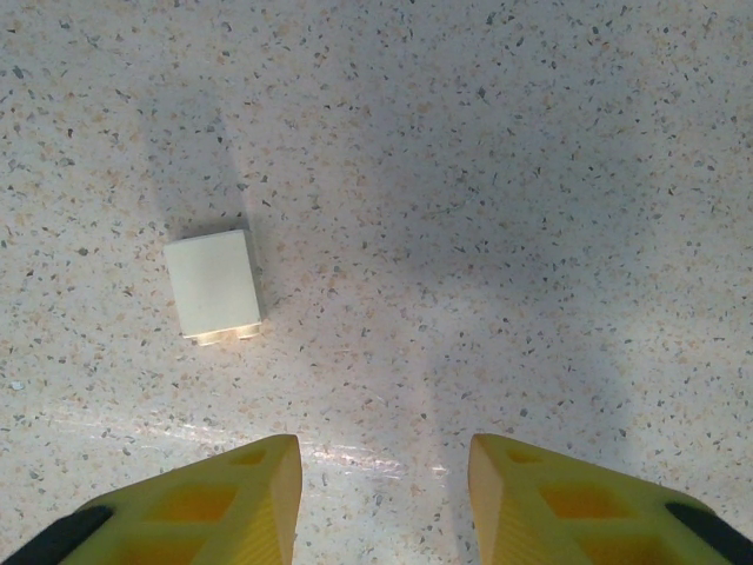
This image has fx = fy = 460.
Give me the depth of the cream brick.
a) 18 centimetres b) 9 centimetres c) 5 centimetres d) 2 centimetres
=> a
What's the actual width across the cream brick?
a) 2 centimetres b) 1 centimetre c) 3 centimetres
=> c
